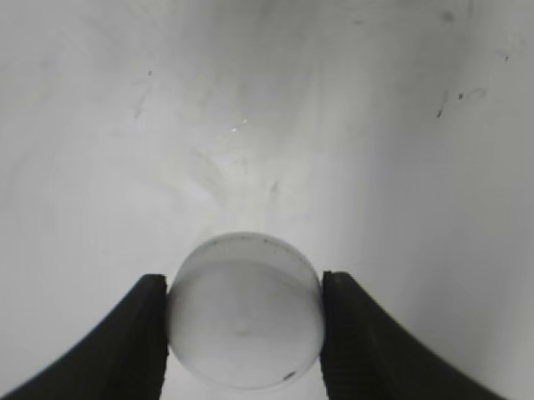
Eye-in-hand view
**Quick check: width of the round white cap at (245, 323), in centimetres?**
Roughly 3.7 cm.

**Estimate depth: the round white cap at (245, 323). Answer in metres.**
Roughly 0.111 m.

